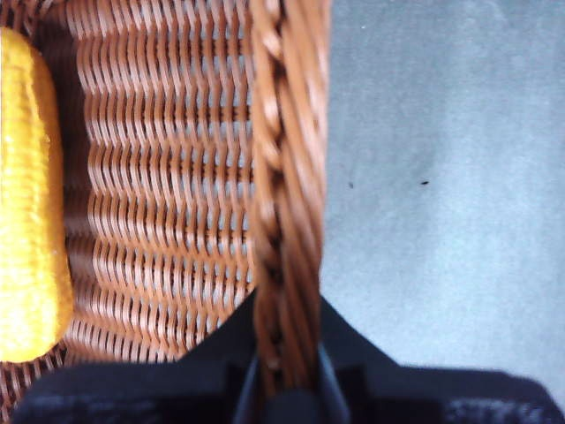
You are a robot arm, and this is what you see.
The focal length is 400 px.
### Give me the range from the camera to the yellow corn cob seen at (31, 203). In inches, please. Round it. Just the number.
7

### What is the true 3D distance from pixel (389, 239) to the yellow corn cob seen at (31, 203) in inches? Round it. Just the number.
9

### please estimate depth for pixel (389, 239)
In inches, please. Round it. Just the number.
12

